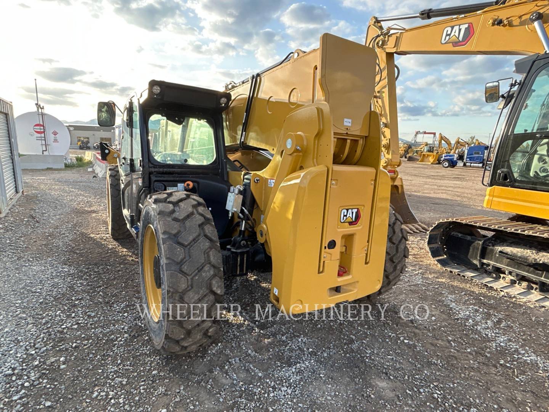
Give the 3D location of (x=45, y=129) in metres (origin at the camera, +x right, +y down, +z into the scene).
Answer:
(-13.46, -4.46, 18.20)

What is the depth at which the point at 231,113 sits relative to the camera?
369cm

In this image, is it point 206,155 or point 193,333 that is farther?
point 206,155

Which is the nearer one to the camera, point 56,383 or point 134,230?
point 56,383

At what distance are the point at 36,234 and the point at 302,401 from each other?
19.5ft

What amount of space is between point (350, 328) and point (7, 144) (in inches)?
428

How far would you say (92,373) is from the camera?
7.63 ft

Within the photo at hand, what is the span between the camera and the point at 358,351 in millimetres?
2699

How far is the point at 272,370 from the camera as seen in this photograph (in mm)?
2426

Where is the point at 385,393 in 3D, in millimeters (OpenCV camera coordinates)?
(808, 1364, 2262)

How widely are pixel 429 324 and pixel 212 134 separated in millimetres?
3132

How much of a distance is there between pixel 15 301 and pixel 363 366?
360 cm

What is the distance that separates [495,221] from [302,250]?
3.47m

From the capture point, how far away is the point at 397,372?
8.11ft

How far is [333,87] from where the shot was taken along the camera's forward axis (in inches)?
89.7

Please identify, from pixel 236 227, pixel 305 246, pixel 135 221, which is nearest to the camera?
pixel 305 246

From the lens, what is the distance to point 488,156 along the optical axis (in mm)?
4258

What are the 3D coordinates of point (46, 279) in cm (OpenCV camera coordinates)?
(-285, 92, 388)

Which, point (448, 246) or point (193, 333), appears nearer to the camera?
point (193, 333)

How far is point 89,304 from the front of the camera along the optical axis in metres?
3.31

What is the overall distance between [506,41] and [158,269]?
5.25 m

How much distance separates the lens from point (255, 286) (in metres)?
3.76

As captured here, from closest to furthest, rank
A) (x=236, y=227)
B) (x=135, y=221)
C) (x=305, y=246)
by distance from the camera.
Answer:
(x=305, y=246)
(x=236, y=227)
(x=135, y=221)
